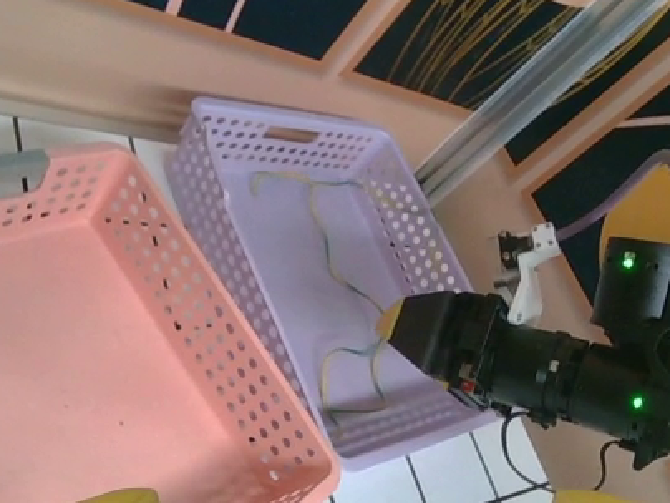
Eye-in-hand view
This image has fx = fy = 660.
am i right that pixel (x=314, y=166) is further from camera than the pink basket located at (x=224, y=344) Yes.
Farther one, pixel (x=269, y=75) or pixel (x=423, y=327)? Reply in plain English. It would be pixel (x=269, y=75).
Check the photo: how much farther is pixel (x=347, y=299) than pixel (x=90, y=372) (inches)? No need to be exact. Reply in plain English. Around 8 inches, I think.
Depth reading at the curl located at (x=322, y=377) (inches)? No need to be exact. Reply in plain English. Somewhere near 23 inches.
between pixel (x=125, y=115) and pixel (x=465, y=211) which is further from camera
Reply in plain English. That would be pixel (x=465, y=211).
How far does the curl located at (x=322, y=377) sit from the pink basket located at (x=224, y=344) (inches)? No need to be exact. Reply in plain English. That's roughly 6 inches.
